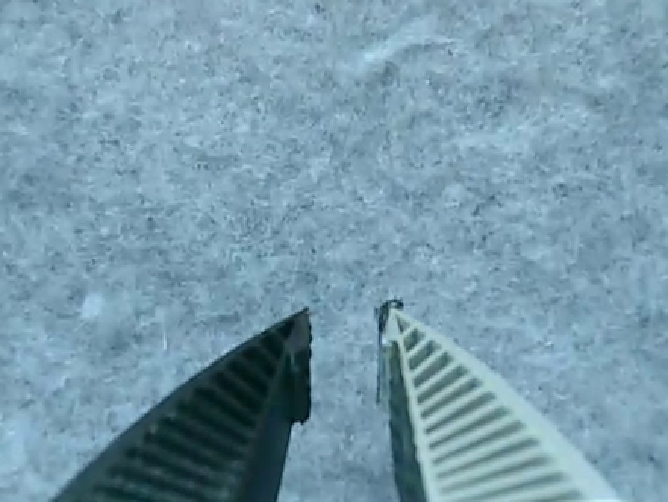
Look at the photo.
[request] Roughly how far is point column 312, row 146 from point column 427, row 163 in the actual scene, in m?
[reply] Around 0.025 meters.
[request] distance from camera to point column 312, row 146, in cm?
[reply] Point column 312, row 146 sits about 14.8 centimeters away.
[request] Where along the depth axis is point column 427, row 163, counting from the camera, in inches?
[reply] 5.7 inches, roughly.
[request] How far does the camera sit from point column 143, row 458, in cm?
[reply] Its depth is about 9.2 centimeters.
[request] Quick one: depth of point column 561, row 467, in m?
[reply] Estimated at 0.087 meters.
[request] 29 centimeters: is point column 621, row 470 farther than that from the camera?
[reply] Nope.
